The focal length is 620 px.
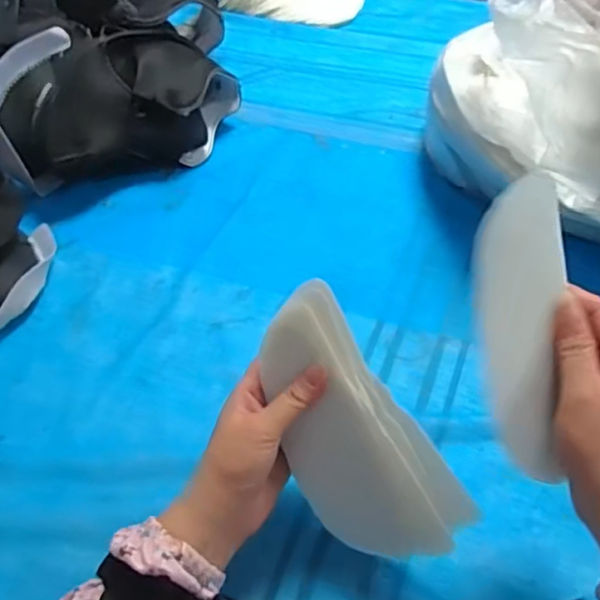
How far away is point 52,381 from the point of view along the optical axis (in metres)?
0.525

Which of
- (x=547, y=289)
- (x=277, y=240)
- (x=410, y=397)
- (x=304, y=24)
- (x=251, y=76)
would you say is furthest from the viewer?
(x=304, y=24)

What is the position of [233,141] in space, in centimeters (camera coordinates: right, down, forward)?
(-8.4, -19.7, 77.1)

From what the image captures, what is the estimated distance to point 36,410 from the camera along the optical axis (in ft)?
1.657

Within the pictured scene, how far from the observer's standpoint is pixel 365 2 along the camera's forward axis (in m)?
1.079

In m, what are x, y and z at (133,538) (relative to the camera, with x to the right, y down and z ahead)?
(-0.097, 0.139, 0.350)

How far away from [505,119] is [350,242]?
0.609 ft

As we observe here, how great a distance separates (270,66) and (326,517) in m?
0.704

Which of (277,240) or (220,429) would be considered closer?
(220,429)

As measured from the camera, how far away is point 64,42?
68.9 cm

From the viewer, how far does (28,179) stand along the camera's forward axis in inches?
26.93

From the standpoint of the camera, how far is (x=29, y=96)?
673mm

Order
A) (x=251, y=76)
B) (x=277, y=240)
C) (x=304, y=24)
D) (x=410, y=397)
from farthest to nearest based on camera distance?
1. (x=304, y=24)
2. (x=251, y=76)
3. (x=277, y=240)
4. (x=410, y=397)

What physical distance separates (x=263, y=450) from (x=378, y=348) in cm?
21.0

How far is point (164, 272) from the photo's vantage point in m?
0.615

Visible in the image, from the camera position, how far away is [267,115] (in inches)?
31.86

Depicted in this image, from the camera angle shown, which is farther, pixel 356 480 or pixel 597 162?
pixel 597 162

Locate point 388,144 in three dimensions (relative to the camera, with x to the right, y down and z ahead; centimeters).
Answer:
(10.9, -19.2, 77.3)

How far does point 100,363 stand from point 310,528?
0.236 meters

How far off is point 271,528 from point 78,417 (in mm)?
188

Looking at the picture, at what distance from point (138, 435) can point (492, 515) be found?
0.277 metres

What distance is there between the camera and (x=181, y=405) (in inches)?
19.94
